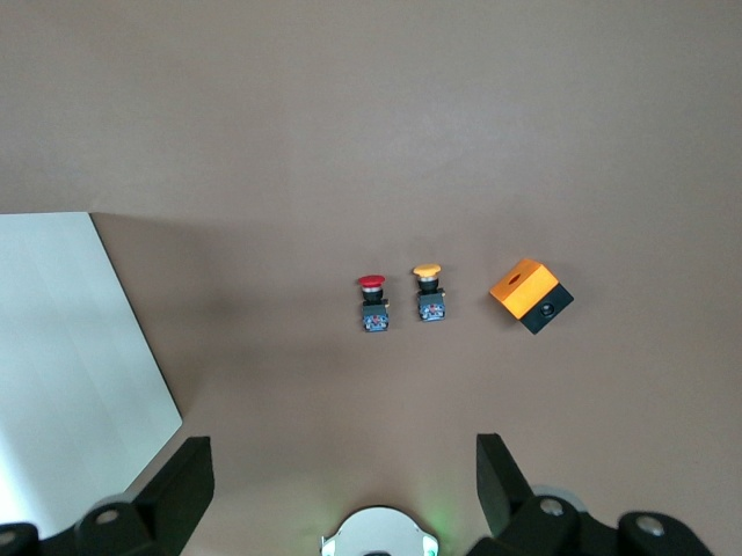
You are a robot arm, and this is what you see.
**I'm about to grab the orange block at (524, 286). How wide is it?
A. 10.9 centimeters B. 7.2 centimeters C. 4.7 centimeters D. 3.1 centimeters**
B. 7.2 centimeters

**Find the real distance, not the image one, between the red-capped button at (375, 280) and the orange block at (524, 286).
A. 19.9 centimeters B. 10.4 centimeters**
A. 19.9 centimeters

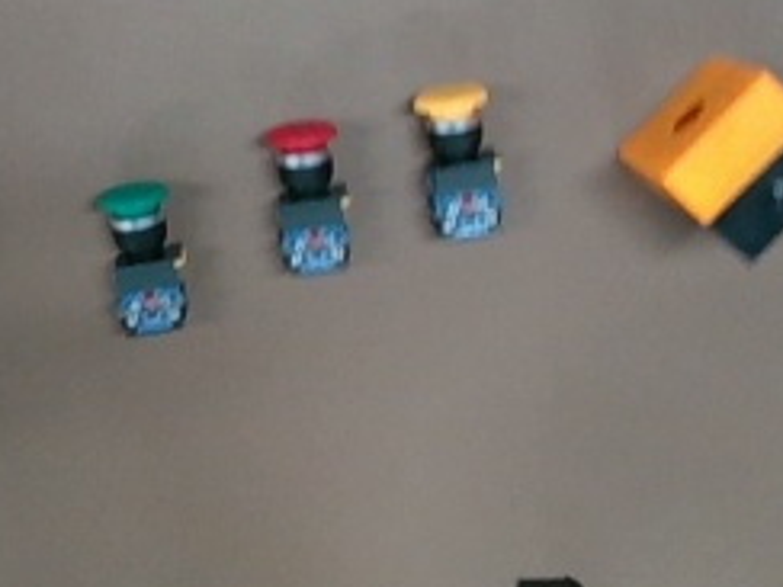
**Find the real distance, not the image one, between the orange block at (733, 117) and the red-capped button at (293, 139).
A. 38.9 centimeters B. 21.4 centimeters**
B. 21.4 centimeters

